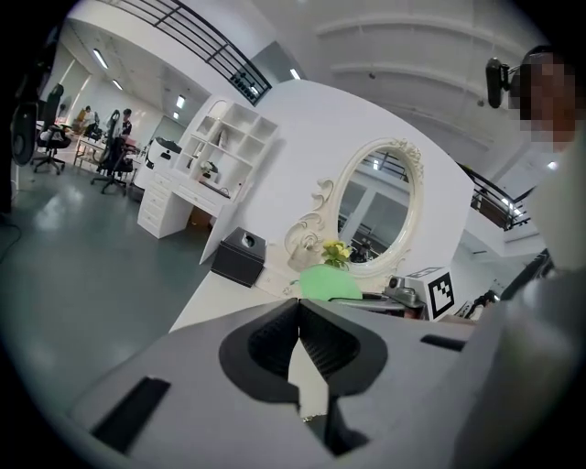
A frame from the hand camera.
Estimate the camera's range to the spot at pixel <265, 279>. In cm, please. approximately 38.4 cm
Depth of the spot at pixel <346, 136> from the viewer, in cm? approximately 139.7 cm
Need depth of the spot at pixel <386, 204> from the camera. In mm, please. approximately 2889 mm
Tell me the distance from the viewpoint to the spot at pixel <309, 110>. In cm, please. approximately 170.3 cm
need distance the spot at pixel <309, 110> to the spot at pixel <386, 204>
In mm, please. approximately 2588 mm
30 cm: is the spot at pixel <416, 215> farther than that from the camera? yes
